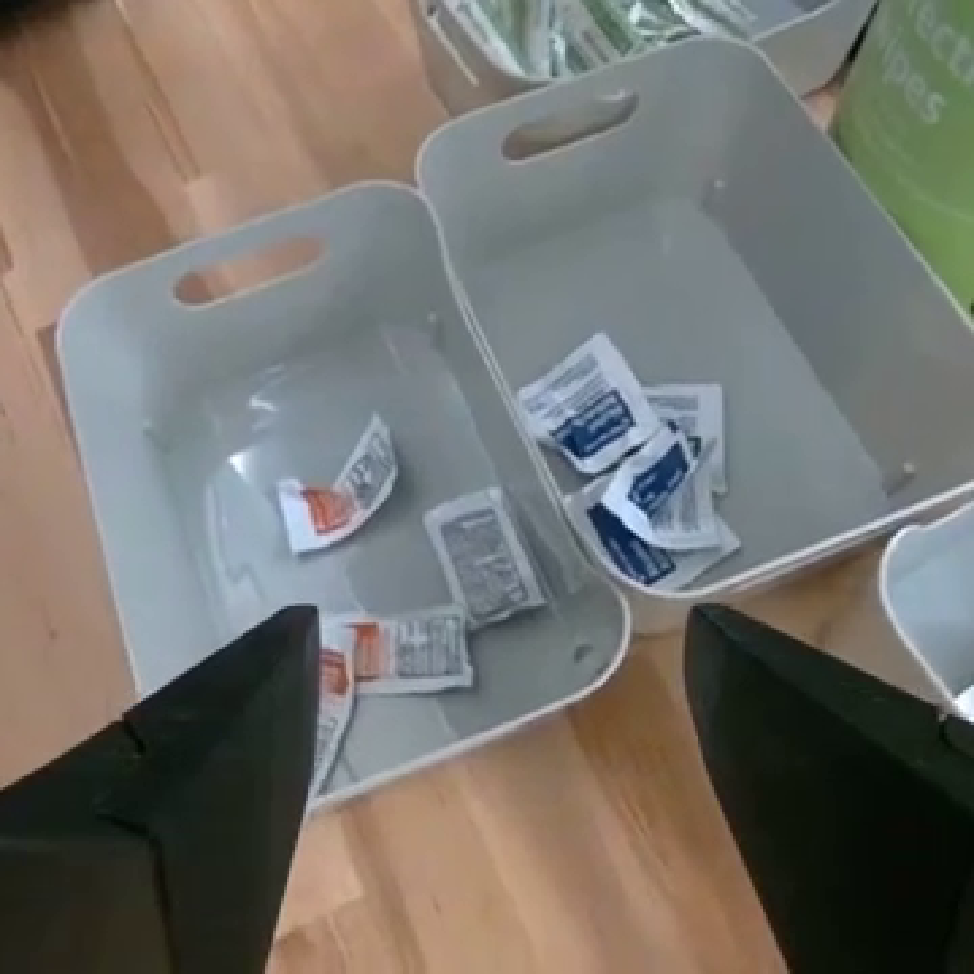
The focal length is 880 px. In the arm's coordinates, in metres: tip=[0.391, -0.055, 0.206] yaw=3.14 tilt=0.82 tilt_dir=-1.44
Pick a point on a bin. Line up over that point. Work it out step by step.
Bin: at (691, 234)
Spot straight below the gripper: (550, 807)
Error right in the image ≈ 0.075 m
Error up in the image ≈ 0.236 m
Image right, in the arm's axes = (cos(yaw), sin(yaw)) = (cos(3.14), sin(3.14)) = (-1.000, 0.002)
Image up, in the arm's axes = (-sin(yaw), cos(yaw)) = (-0.002, -1.000)
Move = error right · image right + error up · image up = 0.075 · (-1.000, 0.002) + 0.236 · (-0.002, -1.000) = (-0.075, -0.236) m
New position = tip + move = (0.391, -0.055) + (-0.075, -0.236) = (0.316, -0.291) m
Distance to move = √((-0.075)² + (-0.236)²) = 0.248 m
Lined up before moving (within 0.02 m)? 0.248 ≥ 0.02, so no
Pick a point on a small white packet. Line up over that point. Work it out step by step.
Small white packet: at (485, 564)
Spot straight below the gripper: (550, 807)
Error right in the image ≈ -0.019 m
Error up in the image ≈ 0.085 m
Image right, in the arm's axes = (cos(yaw), sin(yaw)) = (cos(3.14), sin(3.14)) = (-1.000, 0.002)
Image up, in the arm's axes = (-sin(yaw), cos(yaw)) = (-0.002, -1.000)
Move = error right · image right + error up · image up = -0.019 · (-1.000, 0.002) + 0.085 · (-0.002, -1.000) = (0.019, -0.085) m
New position = tip + move = (0.391, -0.055) + (0.019, -0.085) = (0.410, -0.140) m
Distance to move = √(0.019² + (-0.085)²) = 0.087 m
Lined up before moving (within 0.02 m)? 0.087 ≥ 0.02, so no
